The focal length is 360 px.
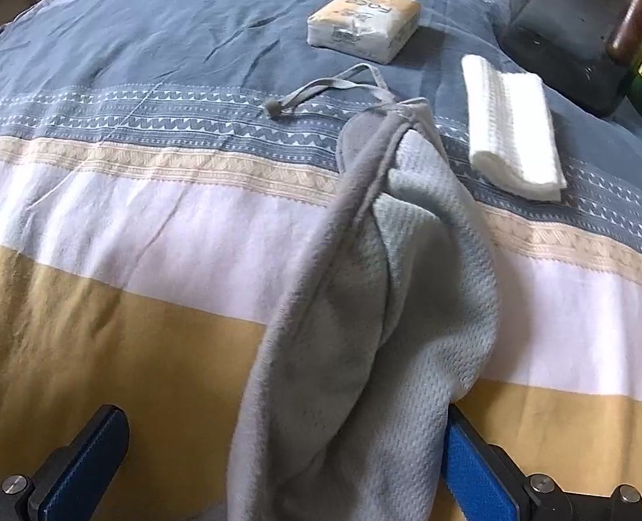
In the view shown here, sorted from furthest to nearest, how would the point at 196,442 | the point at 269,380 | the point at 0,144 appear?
1. the point at 0,144
2. the point at 196,442
3. the point at 269,380

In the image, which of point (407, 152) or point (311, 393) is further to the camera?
point (407, 152)

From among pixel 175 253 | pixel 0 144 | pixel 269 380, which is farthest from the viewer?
pixel 0 144

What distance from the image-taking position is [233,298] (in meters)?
0.11

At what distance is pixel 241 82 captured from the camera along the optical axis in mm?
175

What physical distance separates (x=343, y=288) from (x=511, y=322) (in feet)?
0.23

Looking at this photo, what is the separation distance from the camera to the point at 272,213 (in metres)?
0.13

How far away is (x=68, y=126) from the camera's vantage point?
0.16 m

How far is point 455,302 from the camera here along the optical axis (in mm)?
97

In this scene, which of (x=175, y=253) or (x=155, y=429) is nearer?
(x=155, y=429)

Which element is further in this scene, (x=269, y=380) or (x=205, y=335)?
(x=205, y=335)

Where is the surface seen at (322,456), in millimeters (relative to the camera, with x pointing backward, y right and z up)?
(-85, 1, -50)

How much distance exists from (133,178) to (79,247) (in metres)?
0.04

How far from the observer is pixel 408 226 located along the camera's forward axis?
0.09 meters

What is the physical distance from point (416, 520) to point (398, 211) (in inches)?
3.15

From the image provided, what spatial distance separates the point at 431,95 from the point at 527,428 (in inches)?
6.38

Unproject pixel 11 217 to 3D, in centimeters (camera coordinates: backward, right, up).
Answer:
(-13.2, -15.0, 2.7)

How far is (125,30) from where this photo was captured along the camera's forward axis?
0.23 meters

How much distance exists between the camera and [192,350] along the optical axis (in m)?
0.10

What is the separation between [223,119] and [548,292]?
15.6cm

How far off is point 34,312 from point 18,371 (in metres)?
0.03

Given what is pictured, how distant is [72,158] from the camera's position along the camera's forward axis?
14.9 cm

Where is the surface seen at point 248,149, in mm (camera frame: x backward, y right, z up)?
(-146, -29, 47)
